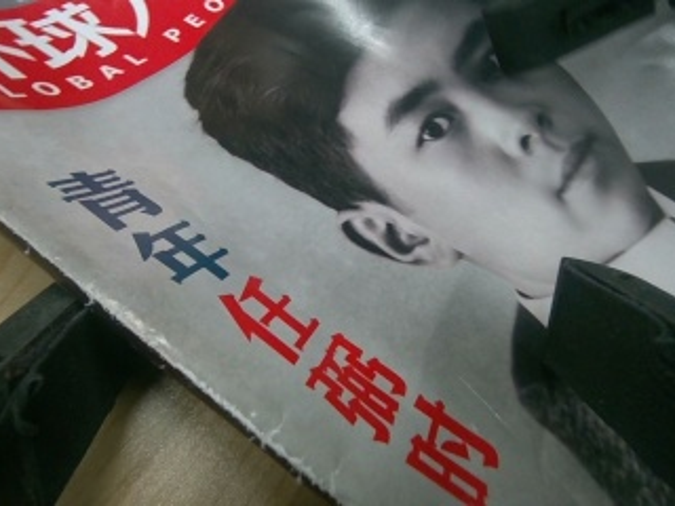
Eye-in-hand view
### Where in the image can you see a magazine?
column 321, row 243

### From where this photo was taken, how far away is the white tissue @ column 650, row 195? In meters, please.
I'd need a view that shows the white tissue, and this one doesn't.

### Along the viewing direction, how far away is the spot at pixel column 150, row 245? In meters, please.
about 0.080 m

